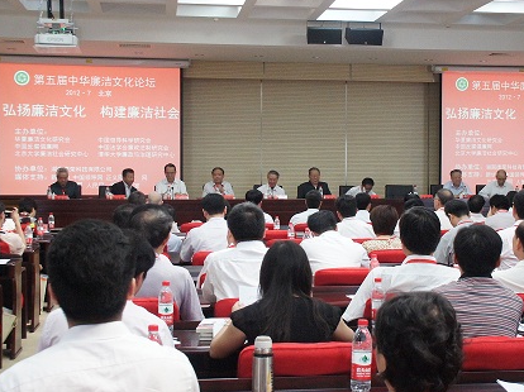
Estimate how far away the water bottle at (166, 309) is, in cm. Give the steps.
Opposite edges: (169, 281), (169, 330)
Real size ~ 21.2 cm
Size in the image = 330 - 281 = 49 px
Focal length ~ 900 px
Distance from the camera = focal length * real size / size in the image = 900 * 21.2 / 49 = 389.4 cm
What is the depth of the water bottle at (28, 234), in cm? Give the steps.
Opposite edges: (28, 223), (28, 246)
Real size ~ 21.7 cm
Size in the image = 246 - 223 = 23 px
Distance from the camera = focal length * real size / size in the image = 900 * 21.7 / 23 = 849.1 cm
